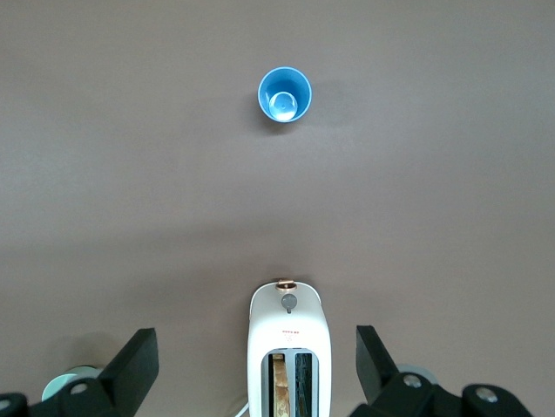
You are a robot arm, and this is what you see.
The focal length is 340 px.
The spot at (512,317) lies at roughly 67.3 centimetres from the camera.
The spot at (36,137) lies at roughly 62.9 centimetres from the camera.
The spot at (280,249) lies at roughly 65.6 centimetres from the camera.
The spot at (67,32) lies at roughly 60.3 centimetres from the camera.
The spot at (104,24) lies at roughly 60.1 centimetres from the camera.
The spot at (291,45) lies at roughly 60.5 centimetres from the camera.
